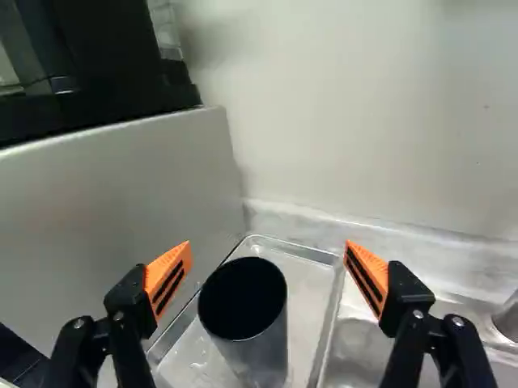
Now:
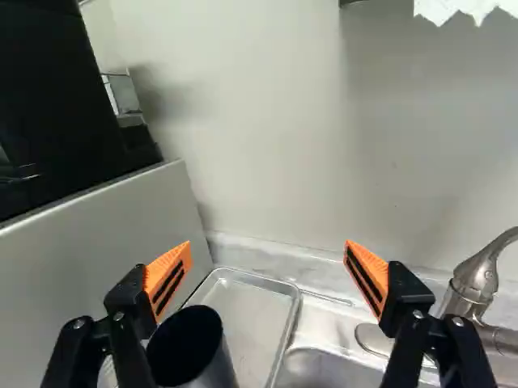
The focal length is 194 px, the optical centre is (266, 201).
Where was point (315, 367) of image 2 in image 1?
[364, 340]
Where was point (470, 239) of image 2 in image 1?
out of view
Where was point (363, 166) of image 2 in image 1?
[446, 109]
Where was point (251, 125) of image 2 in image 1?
[305, 63]
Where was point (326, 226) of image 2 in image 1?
[383, 189]
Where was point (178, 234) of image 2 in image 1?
[217, 189]
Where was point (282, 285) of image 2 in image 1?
[324, 254]
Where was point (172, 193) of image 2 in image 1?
[213, 142]
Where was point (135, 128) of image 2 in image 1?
[174, 63]
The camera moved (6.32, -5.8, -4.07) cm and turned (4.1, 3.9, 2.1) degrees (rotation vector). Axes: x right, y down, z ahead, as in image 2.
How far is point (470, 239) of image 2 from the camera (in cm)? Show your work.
In image 1: out of view, so can't triangulate
Estimated depth ≈ 32.4 cm
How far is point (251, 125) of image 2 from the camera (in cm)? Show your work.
In image 1: (305, 63)
Lens distortion: small
With the camera's turn undone = (305, 63) rotated by (-4.1, -3.9, -2.1) degrees = (285, 83)
Shift in y = 83 - 125 = -42 px
Pixels from centre = 83 - 201 = -118 px
Depth = (focal length × move down - pixels from centre × move ahead) / shift = (194 × (-5.8) - (-118) × (-4.07)) / (-42) = (-1125.2 - 480.26) / (-42) = -1605.46 / (-42) = 38.2 cm
